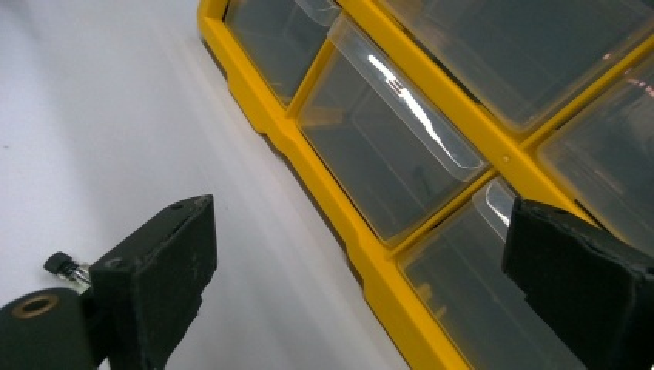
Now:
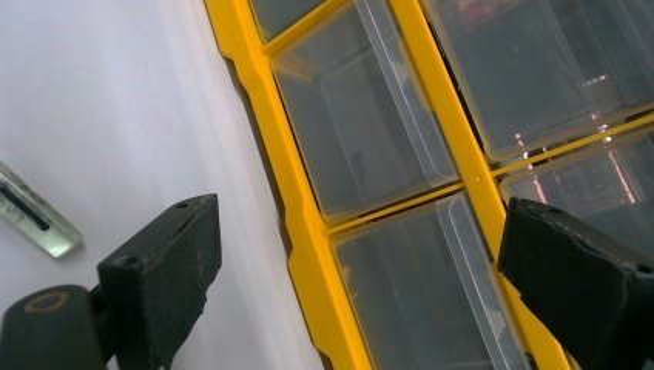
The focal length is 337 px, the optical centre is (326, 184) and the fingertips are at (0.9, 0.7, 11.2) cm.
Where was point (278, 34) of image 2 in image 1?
[293, 96]
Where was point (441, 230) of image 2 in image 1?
[488, 223]
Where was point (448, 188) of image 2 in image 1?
[482, 178]
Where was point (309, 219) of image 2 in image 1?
[367, 248]
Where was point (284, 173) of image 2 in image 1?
[336, 214]
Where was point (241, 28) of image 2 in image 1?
[263, 106]
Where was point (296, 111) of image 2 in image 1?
[330, 155]
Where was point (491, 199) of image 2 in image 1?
[529, 173]
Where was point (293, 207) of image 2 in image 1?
[351, 241]
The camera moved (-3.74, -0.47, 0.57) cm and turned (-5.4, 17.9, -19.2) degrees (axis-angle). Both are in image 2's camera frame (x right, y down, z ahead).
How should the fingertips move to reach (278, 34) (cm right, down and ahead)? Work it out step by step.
Match in image 1: (293, 96)
Lens distortion: small
Corrected for the turn = (293, 96) rotated by (5.4, -17.9, 19.2) degrees = (220, 29)
Parallax in x = 220 - 278 = -58 px
Pixels from centre = 220 - 326 = -106 px
Depth = (focal length × move right - pixels from centre × move ahead) / parallax = (337 × (-3.74) - (-106) × 0.57) / (-58) = (-1260.38 - (-60.42)) / (-58) = -1199.96 / (-58) = 20.7 cm
Right of the camera = (x - centre x) × depth / focal length = (278 - 326) × 20.7 / 337 = -2.9 cm
Down from the camera = (y - centre y) × depth / focal length = (34 - 184) × 20.7 / 337 = -9.2 cm
Offset = (right, down, depth) - fingertips = (-2.9, -9.2, 20.7) - (0.9, 0.7, 11.2) = (-3.8, -9.9, 9.5) cm
Would closing now pinch that exact spot? no
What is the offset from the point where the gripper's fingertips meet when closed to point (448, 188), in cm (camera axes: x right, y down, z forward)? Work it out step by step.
Match in image 1: (482, 178)
Lens distortion: small
Corrected for the turn = (482, 178) rotated by (5.4, -17.9, 19.2) degrees = (368, 179)
Parallax in x = 368 - 448 = -80 px
Pixels from centre = 368 - 326 = 42 px
Depth = (focal length × move right - pixels from centre × move ahead) / parallax = (337 × (-3.74) - 42 × 0.57) / (-80) = (-1260.38 - 23.94) / (-80) = -1284.32 / (-80) = 16.1 cm
Right of the camera = (x - centre x) × depth / focal length = (448 - 326) × 16.1 / 337 = 5.8 cm
Down from the camera = (y - centre y) × depth / focal length = (188 - 184) × 16.1 / 337 = 0.2 cm
Offset = (right, down, depth) - fingertips = (5.8, 0.2, 16.1) - (0.9, 0.7, 11.2) = (4.9, -0.5, 4.9) cm
Would closing now pinch that exact spot? no
